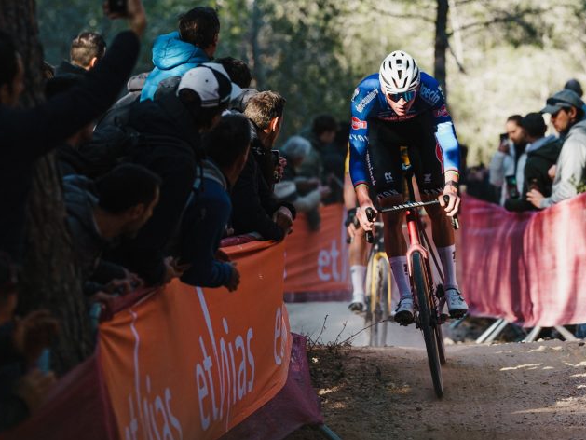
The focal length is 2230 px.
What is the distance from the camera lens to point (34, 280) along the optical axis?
8690 mm

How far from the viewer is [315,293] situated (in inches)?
1397

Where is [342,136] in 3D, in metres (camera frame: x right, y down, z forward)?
(0.69, -1.16, 31.06)

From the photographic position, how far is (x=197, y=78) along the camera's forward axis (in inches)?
445

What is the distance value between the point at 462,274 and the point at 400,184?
15153mm

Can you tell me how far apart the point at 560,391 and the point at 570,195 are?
8.40 m

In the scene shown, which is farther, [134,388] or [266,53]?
[266,53]

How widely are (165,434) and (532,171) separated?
1689cm

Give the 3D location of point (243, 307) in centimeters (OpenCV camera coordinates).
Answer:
(-30, 53, 1355)

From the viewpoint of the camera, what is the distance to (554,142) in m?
26.1

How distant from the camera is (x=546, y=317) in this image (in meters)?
25.6

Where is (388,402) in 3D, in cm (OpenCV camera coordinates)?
(71, 135, 1663)

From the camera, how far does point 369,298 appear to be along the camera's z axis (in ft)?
84.2

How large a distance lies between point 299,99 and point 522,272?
1385 inches

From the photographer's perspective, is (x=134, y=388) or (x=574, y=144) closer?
(x=134, y=388)

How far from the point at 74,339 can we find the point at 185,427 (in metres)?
2.32

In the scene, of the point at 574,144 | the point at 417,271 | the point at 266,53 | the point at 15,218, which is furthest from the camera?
the point at 266,53

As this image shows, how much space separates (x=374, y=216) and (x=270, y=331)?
2.25 metres

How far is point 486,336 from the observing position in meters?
28.7

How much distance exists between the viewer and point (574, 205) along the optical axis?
24357 millimetres

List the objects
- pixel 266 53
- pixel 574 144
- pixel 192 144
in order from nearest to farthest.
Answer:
pixel 192 144 → pixel 574 144 → pixel 266 53

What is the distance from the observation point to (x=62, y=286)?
29.0 feet

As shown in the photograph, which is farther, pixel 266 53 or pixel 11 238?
pixel 266 53
